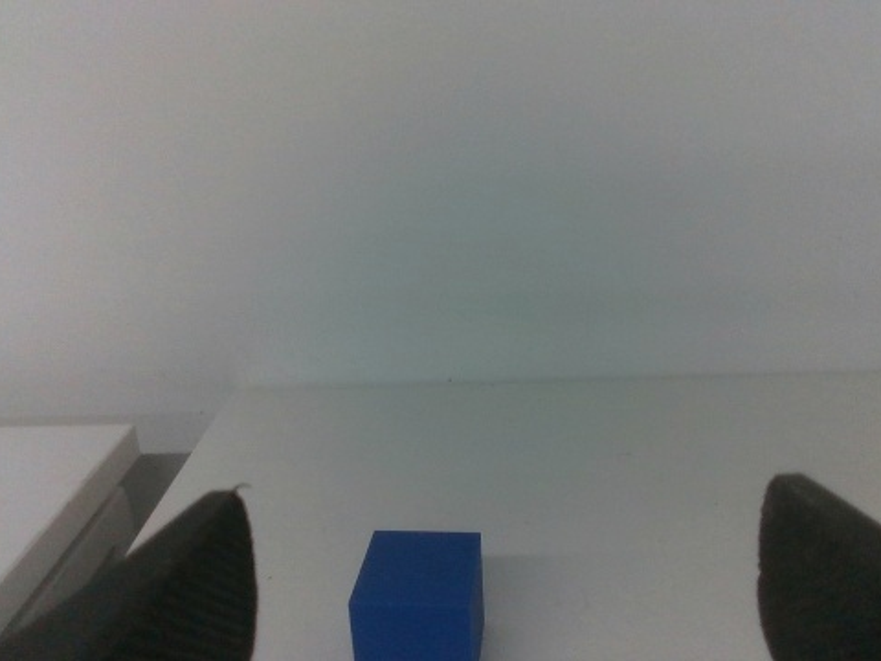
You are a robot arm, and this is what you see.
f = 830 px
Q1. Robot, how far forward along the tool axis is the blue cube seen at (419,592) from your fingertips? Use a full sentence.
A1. The fingertips would come level with the blue cube seen at (419,592) after a forward move of 17.6cm.

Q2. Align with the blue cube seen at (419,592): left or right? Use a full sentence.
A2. In this image, the blue cube seen at (419,592) sits on the gripper's left.

